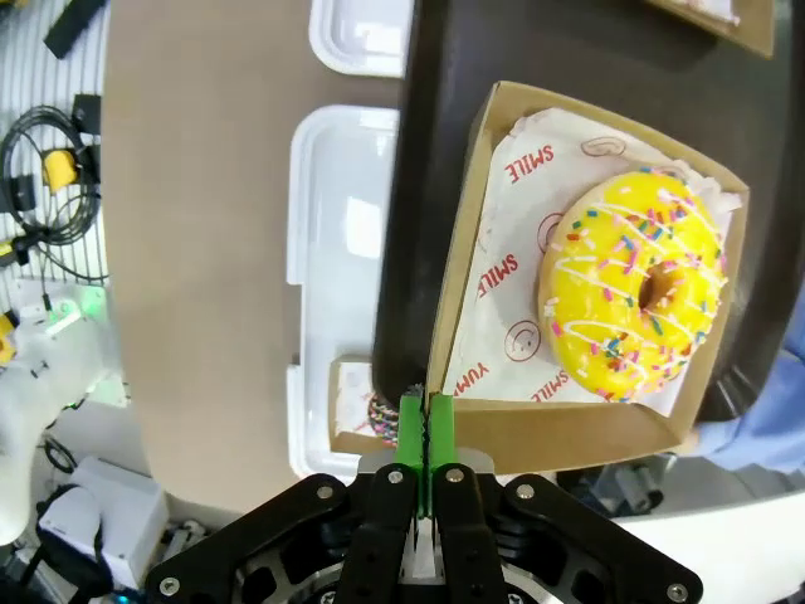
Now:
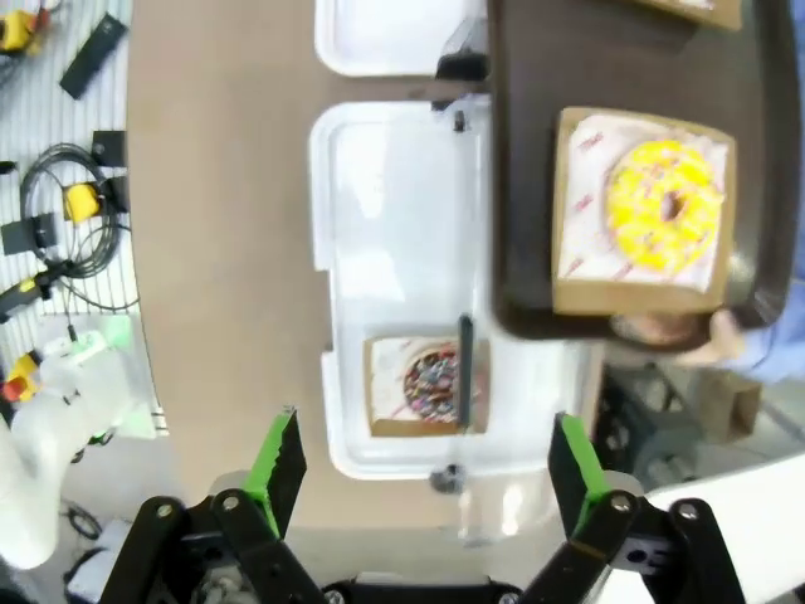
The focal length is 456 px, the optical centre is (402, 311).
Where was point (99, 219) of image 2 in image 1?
[78, 187]
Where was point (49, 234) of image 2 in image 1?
[28, 197]
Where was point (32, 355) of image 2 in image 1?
[9, 315]
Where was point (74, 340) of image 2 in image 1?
[49, 309]
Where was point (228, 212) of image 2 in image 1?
[201, 210]
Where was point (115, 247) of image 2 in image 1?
[92, 217]
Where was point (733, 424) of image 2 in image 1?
hidden
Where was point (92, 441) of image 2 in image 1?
[64, 408]
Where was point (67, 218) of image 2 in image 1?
[45, 183]
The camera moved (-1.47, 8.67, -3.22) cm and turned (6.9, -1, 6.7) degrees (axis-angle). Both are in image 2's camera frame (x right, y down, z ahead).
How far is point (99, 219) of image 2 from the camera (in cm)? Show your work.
In image 1: (78, 187)
Lens distortion: too large to triangulate
Depth by eye ≈ 61.7 cm
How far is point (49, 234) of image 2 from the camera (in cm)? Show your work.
In image 1: (28, 197)
Lens distortion: too large to triangulate
Depth by eye ≈ 61.7 cm
